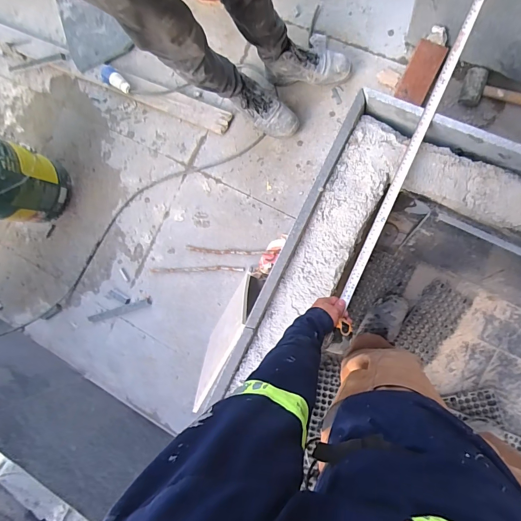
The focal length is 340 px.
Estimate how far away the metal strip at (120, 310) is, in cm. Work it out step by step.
Edge pixels: (90, 321), (151, 300)
Actual span ≈ 23.6 cm
Apparent span = √((151 − 90)² + (321 − 300)²) = 65 px
Distance from the camera = focal length × actual span ÷ apparent span = 340 × 23.6 ÷ 65 = 123.4 cm
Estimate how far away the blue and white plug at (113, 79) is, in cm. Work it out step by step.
Edge pixels: (99, 70), (130, 86)
Actual span ≈ 12.4 cm
Apparent span = √((130 − 99)² + (86 − 70)²) = 35 px
Distance from the camera = focal length × actual span ÷ apparent span = 340 × 12.4 ÷ 35 = 120.5 cm
